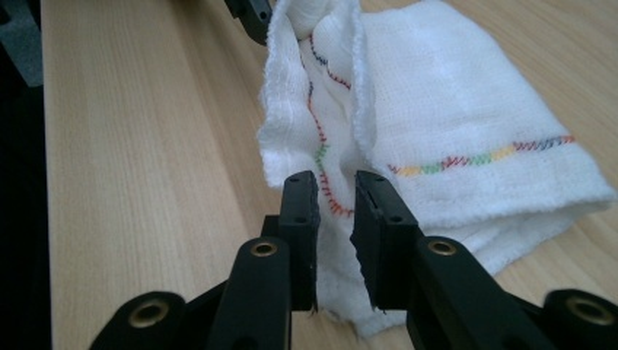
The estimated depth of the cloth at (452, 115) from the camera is 5.7 in.
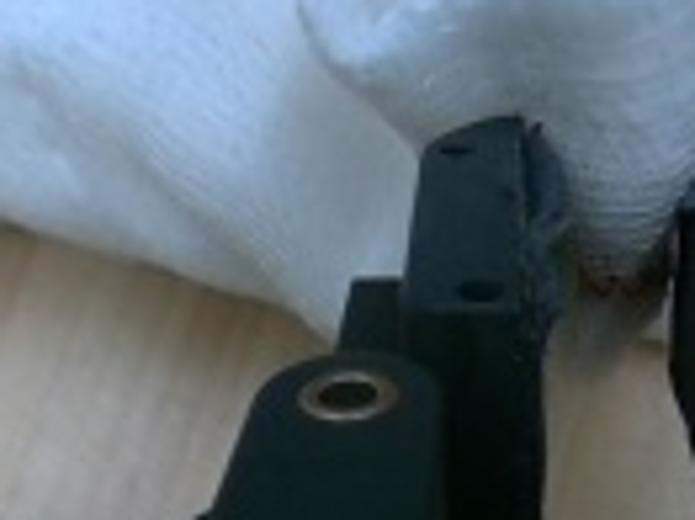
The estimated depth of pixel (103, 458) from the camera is 5.5 in.
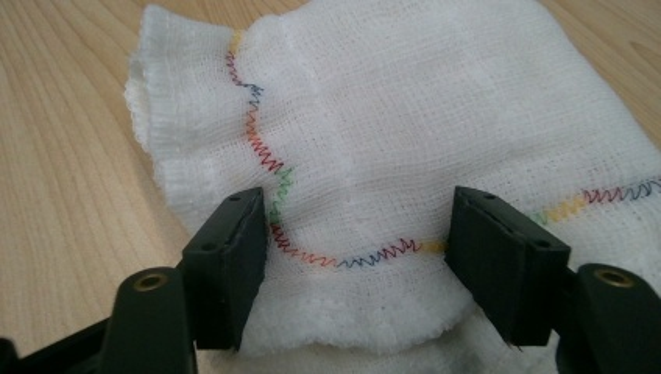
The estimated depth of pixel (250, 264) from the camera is 3.1 in.
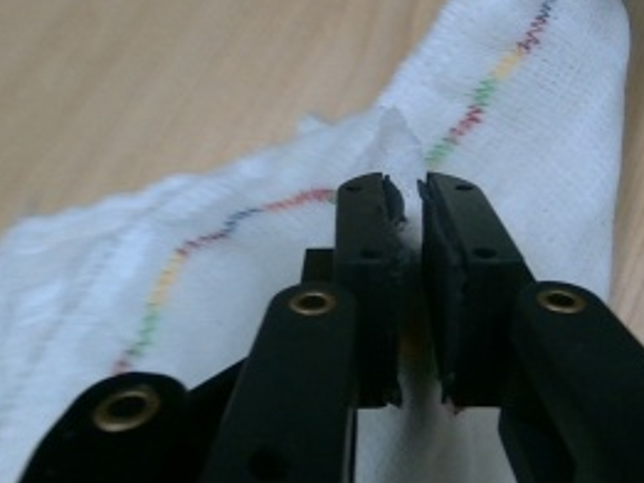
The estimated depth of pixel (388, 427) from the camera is 3.8 in.
